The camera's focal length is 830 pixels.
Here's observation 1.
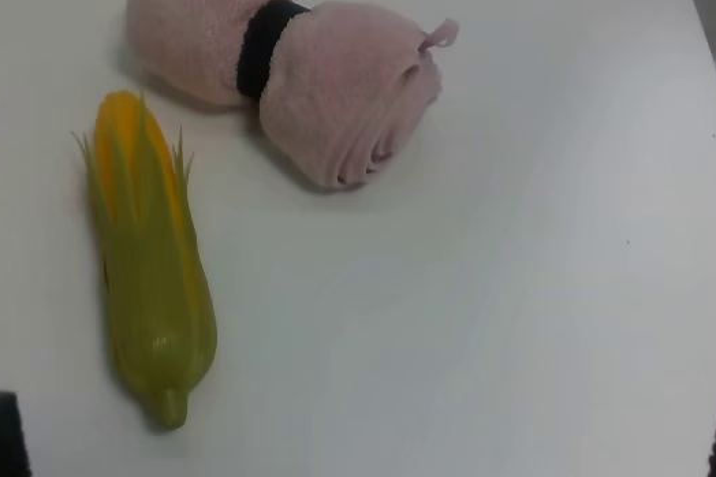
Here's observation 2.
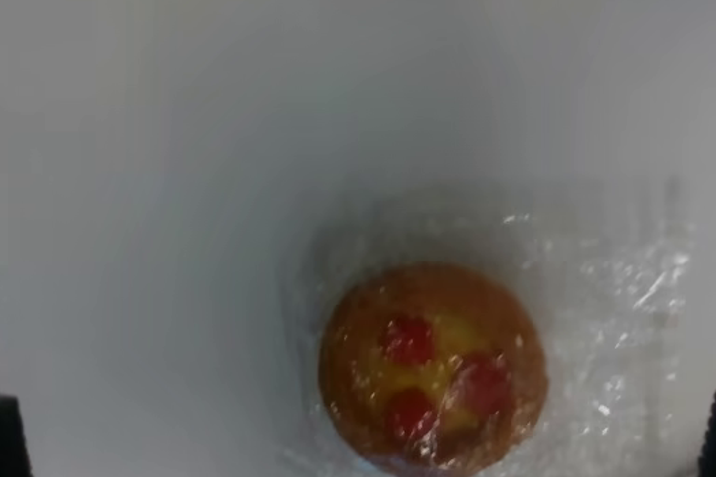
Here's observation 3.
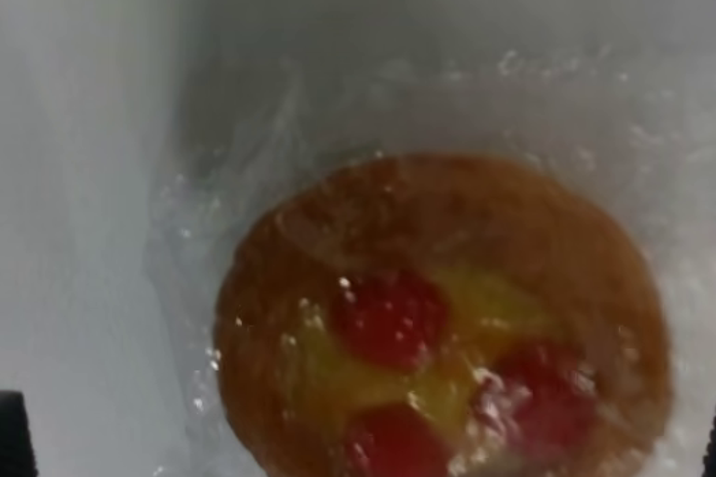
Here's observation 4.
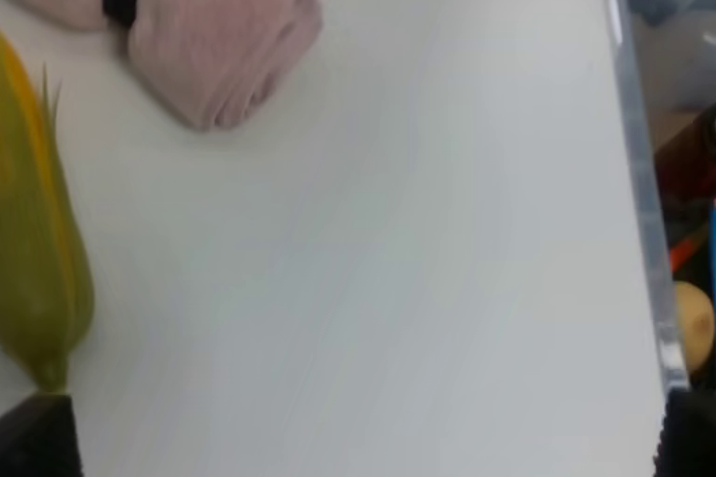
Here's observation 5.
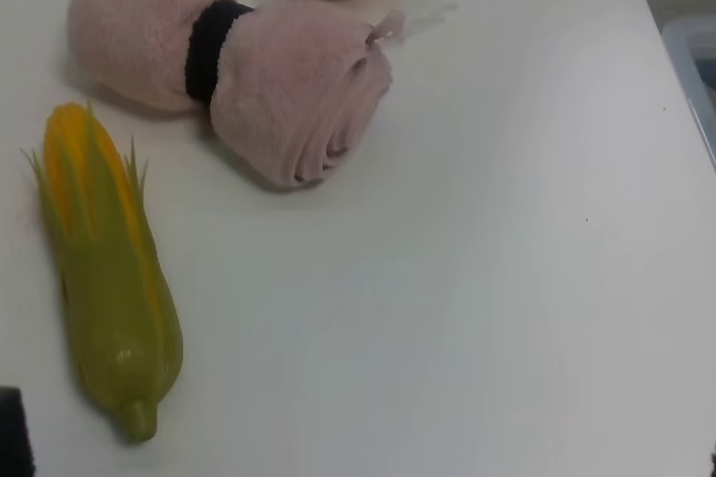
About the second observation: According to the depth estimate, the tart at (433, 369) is two hundred fifty-seven millimetres from the camera.
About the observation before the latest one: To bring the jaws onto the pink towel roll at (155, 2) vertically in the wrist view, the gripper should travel twenty-three millimetres up.
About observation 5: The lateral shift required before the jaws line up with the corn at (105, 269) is one hundred thirteen millimetres left.
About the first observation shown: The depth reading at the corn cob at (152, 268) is three hundred ninety millimetres.
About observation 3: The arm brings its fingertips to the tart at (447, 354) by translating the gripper ten millimetres right, eleven millimetres up and six millimetres forward.
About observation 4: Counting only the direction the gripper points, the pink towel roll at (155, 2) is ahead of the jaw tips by three hundred twenty-seven millimetres.
